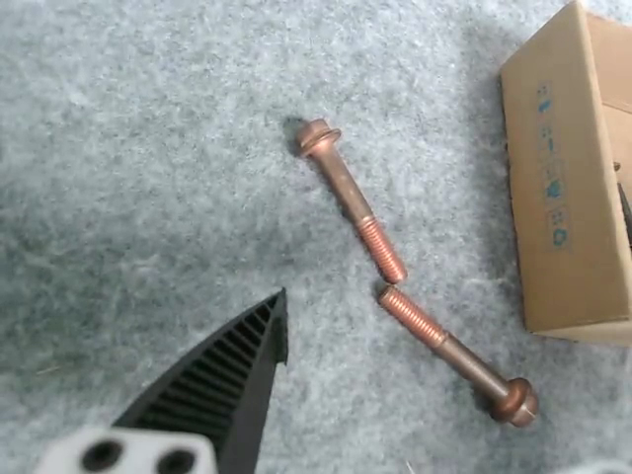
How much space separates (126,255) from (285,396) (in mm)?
77

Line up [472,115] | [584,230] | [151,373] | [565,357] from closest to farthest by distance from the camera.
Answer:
[151,373]
[584,230]
[565,357]
[472,115]

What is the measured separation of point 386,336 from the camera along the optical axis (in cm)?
18.3

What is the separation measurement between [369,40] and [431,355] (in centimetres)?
16.4

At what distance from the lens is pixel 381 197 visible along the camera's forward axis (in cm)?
20.6

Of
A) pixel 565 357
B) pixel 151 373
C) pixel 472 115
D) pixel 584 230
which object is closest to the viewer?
pixel 151 373

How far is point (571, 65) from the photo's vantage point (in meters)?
0.21

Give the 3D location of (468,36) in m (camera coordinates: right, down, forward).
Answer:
(0.090, -0.120, 0.267)

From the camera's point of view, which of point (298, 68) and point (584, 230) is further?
point (298, 68)

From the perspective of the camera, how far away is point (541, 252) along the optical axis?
20.5 centimetres

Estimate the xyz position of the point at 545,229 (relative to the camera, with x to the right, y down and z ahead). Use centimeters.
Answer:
(10.4, -0.3, 20.4)

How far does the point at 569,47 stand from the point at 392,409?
185 millimetres

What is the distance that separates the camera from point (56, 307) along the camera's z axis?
149 mm

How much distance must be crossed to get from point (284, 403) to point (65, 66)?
6.25 inches

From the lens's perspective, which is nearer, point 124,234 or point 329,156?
point 124,234

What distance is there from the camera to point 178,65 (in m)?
0.20

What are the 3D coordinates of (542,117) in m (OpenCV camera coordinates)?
(0.111, -0.059, 0.220)

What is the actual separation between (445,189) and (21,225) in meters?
0.18

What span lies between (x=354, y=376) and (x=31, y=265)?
121 millimetres

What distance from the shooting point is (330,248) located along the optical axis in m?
0.19

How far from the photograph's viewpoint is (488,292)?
20.6 centimetres

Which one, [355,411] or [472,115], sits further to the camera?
[472,115]

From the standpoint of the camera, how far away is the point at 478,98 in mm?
250
